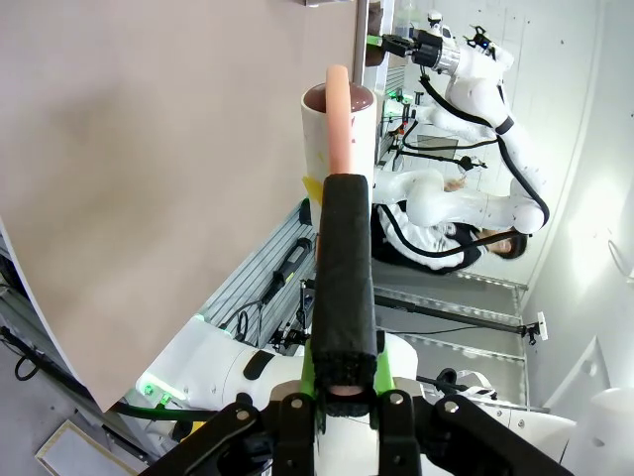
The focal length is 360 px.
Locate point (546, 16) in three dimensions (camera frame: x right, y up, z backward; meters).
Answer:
(2.352, 2.328, -2.603)

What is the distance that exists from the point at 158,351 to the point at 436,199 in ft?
3.006

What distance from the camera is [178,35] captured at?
255 millimetres

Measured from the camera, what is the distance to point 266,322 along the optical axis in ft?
3.076

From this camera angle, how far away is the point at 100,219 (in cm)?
23.4

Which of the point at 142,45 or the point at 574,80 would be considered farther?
the point at 574,80

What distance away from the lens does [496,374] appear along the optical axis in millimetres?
3064

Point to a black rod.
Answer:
(344, 248)

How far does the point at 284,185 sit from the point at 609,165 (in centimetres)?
332.3

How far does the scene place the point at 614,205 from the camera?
2244 millimetres

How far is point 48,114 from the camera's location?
16.7 cm

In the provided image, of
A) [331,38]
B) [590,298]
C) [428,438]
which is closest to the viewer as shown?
[428,438]

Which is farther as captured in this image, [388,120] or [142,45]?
[388,120]

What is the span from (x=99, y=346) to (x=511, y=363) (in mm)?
3805

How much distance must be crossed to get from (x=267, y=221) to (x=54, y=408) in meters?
1.156

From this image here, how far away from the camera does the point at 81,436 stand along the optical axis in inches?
37.69

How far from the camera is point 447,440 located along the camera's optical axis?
9.0 centimetres

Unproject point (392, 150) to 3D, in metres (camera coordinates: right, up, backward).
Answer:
(0.572, 0.705, -2.618)
